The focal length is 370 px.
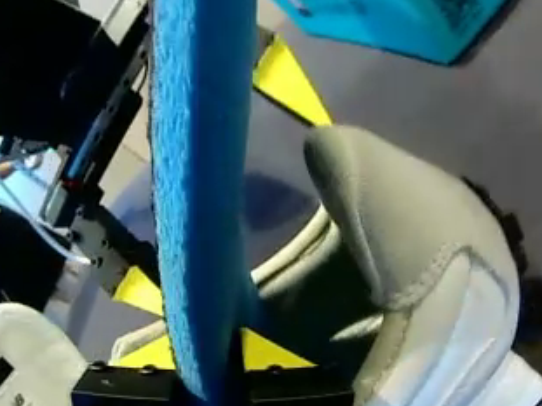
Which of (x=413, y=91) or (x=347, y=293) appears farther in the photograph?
(x=413, y=91)

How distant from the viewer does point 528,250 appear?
0.14m

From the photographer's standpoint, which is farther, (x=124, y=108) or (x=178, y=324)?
(x=124, y=108)

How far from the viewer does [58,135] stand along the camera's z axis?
0.15 m

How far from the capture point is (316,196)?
0.29 meters

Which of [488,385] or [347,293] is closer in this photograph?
[488,385]

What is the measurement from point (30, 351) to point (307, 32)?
0.55 metres

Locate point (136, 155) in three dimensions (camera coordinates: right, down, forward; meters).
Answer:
(-0.730, -0.259, 1.905)

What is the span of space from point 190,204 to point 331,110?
30.6 cm

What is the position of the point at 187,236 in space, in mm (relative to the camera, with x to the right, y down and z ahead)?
(-16, 6, 69)

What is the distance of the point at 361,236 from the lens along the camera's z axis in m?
0.07

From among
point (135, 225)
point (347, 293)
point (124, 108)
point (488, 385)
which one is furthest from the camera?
point (135, 225)

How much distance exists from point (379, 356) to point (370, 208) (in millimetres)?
35

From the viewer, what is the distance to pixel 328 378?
8.2cm

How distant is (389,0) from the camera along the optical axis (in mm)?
246

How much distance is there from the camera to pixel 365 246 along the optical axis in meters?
0.07

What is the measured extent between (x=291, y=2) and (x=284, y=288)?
442 mm

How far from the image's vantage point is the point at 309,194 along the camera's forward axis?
0.30 meters

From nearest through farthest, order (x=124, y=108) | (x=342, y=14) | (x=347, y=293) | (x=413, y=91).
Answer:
1. (x=347, y=293)
2. (x=124, y=108)
3. (x=413, y=91)
4. (x=342, y=14)

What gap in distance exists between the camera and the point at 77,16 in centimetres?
12.8

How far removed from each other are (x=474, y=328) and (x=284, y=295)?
0.07m

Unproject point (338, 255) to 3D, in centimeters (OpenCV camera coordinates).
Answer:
(2.4, 1.8, 12.6)

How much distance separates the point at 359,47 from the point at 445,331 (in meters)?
0.38
